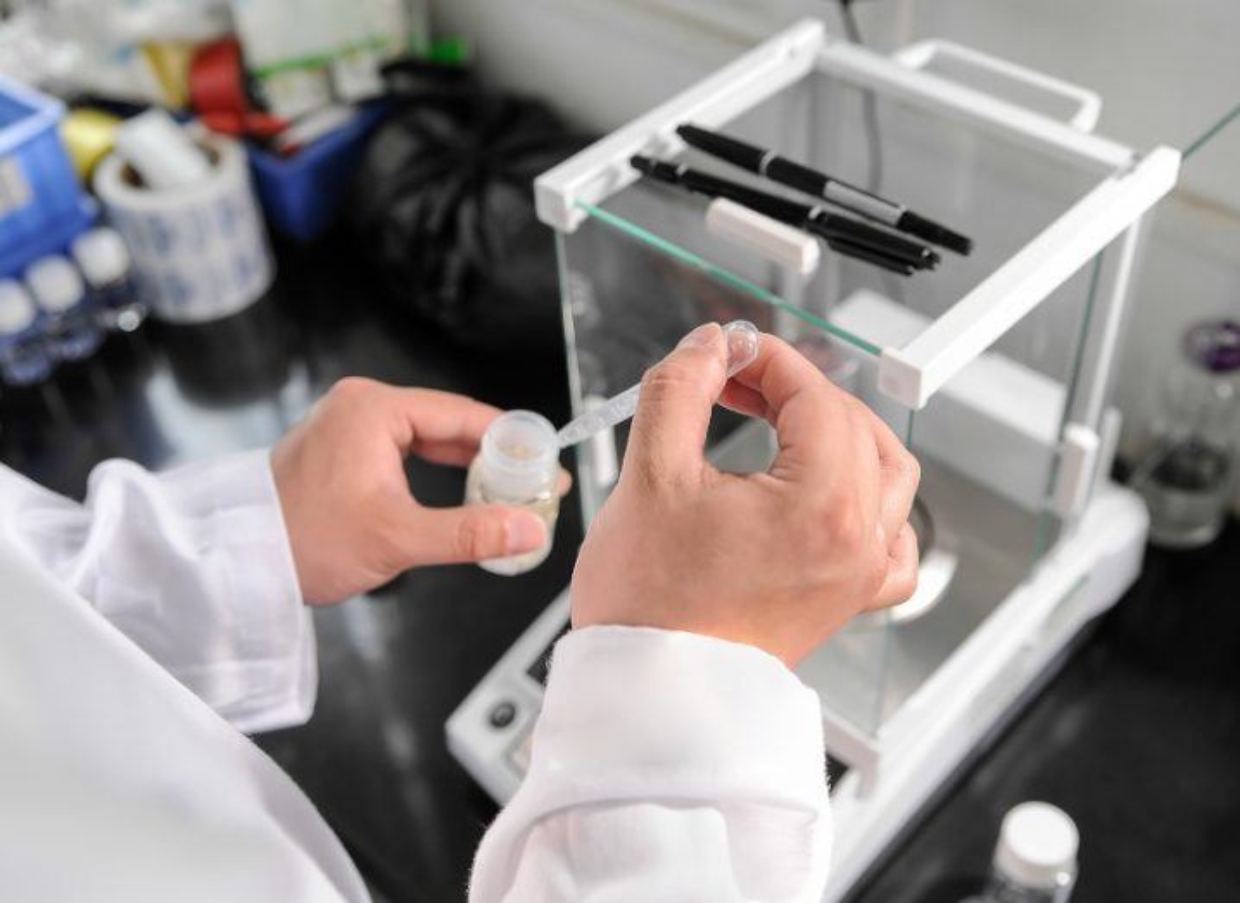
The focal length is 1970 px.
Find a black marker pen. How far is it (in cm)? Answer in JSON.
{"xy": [821, 185], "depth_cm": 79.4}
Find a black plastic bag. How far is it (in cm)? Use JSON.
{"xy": [463, 208], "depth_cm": 110.8}
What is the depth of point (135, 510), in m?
0.791
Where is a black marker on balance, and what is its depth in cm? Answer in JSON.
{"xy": [803, 218], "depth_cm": 78.0}
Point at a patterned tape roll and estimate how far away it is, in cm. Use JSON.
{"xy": [192, 237], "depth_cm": 113.7}
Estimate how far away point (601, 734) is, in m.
0.663
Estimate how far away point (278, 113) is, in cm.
120.7
